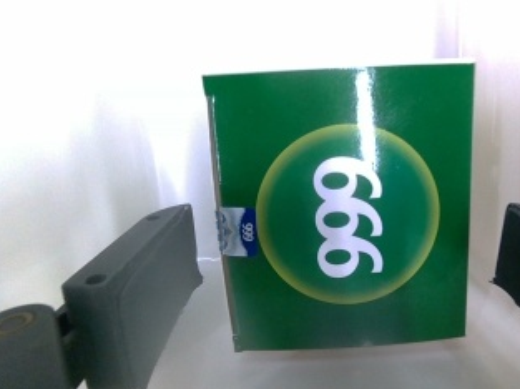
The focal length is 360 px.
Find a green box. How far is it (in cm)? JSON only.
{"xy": [343, 142], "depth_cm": 9.7}
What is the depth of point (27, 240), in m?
0.196
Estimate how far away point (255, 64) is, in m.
0.172
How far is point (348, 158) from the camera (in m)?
0.098
